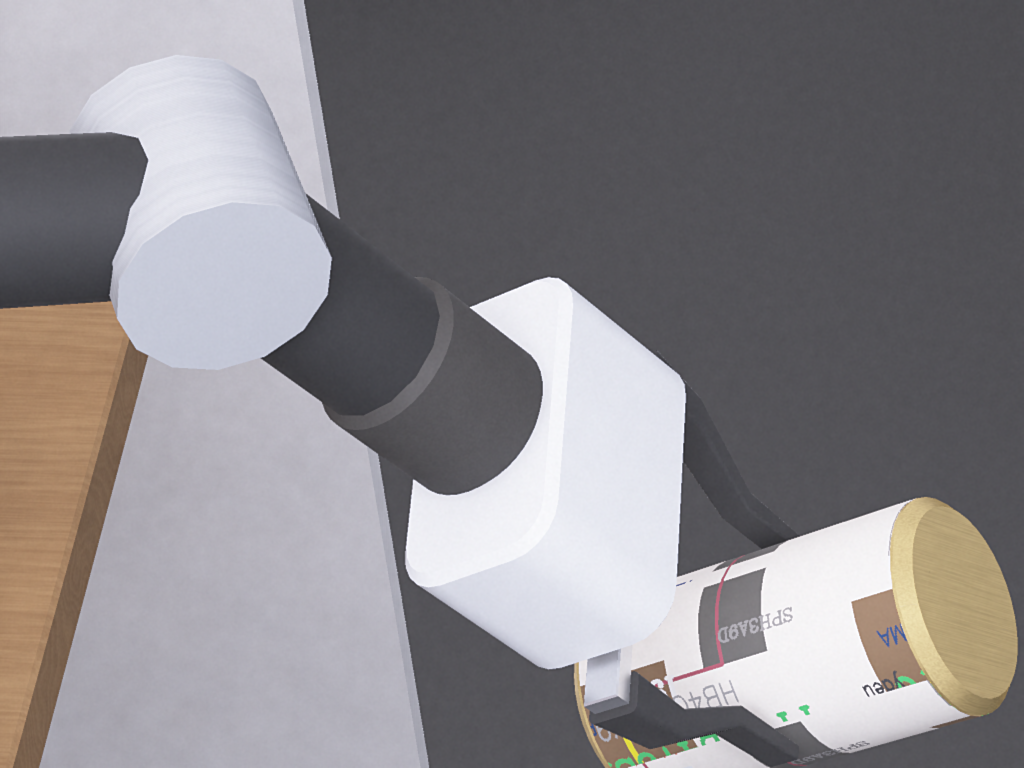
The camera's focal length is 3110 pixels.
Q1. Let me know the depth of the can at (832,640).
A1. 89.6 cm

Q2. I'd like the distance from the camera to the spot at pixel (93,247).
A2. 74.7 cm

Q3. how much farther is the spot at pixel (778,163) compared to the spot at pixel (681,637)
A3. 168.4 cm

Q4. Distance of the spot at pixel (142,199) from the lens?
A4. 74.8 cm

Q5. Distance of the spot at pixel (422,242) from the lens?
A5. 258.0 cm

